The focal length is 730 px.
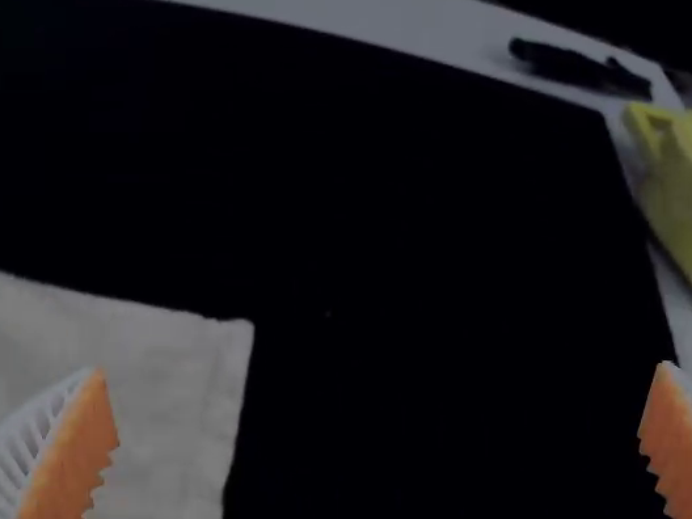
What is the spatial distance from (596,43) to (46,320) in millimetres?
852

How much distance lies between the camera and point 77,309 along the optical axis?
1.225 feet

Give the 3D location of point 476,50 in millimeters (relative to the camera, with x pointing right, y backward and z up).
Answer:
(148, -791, 240)

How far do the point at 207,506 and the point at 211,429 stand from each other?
0.043m

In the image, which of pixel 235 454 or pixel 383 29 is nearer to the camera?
pixel 235 454

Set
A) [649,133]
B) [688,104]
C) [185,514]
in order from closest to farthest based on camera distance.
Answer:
[185,514] → [649,133] → [688,104]

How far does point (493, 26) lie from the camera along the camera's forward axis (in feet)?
2.842

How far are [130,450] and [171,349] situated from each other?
6.7cm

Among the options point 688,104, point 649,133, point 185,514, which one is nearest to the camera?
point 185,514

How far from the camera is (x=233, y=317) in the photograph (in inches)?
15.85

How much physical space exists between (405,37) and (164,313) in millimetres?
493

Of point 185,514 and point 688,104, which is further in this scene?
point 688,104

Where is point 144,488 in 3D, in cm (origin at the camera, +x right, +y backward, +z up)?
(-9.4, -30.8, -10.5)

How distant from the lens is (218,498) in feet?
1.025

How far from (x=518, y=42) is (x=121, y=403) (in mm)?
607

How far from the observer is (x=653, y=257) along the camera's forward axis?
57.4 centimetres

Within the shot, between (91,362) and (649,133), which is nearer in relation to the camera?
(91,362)

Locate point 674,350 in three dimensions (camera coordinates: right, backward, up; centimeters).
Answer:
(23.7, -47.5, -6.6)

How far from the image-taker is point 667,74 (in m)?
2.964

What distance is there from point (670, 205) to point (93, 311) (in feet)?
1.486

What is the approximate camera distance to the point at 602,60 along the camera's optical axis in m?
0.884

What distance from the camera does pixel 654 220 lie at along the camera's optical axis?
574 mm

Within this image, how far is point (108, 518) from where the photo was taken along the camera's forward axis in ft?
0.959
